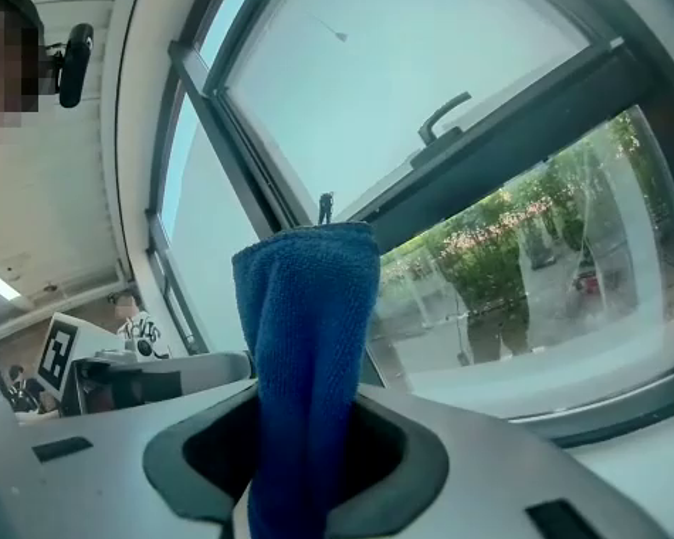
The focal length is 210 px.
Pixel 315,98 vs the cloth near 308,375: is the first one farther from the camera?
Yes
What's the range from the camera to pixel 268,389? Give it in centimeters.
7.1cm
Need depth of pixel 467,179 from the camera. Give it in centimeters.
35.4cm
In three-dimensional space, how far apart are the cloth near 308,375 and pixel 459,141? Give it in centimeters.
43.6cm
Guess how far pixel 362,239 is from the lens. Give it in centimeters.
8.2cm
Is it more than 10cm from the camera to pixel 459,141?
Yes
